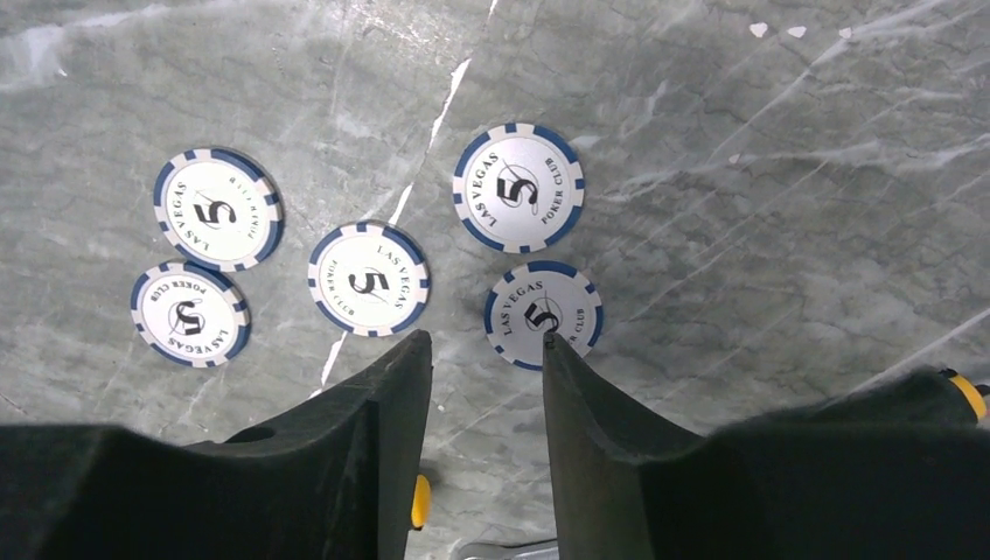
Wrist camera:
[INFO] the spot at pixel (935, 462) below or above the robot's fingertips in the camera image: below
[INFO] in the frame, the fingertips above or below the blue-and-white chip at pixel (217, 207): below
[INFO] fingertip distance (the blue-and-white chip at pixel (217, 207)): 9.5 cm
